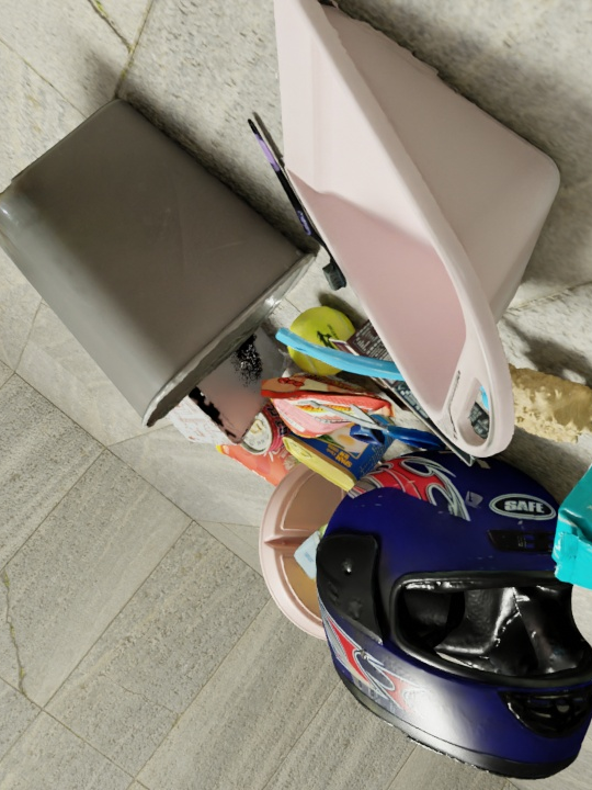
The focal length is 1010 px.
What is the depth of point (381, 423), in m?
0.90
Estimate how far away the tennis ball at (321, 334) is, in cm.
94.1
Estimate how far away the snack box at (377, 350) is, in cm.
85.4
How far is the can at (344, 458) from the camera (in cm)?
112.8
